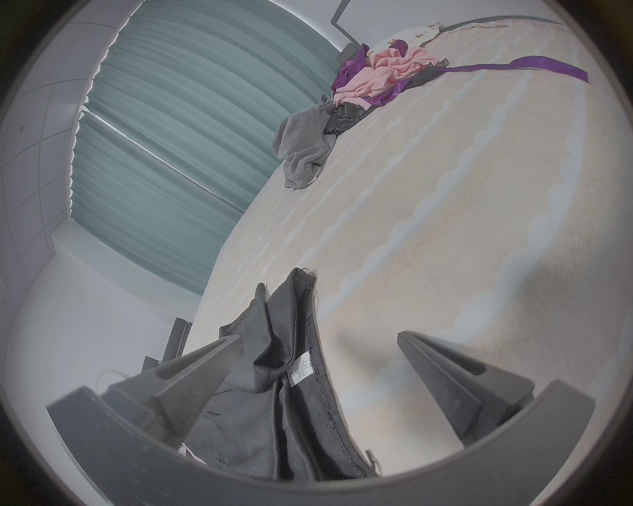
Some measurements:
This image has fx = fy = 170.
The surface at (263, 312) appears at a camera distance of 190 millimeters.
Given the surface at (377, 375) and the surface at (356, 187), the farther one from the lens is the surface at (356, 187).
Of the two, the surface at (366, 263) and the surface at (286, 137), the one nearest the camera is the surface at (366, 263).
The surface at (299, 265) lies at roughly 213 millimeters from the camera.
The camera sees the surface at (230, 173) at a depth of 1382 millimeters.
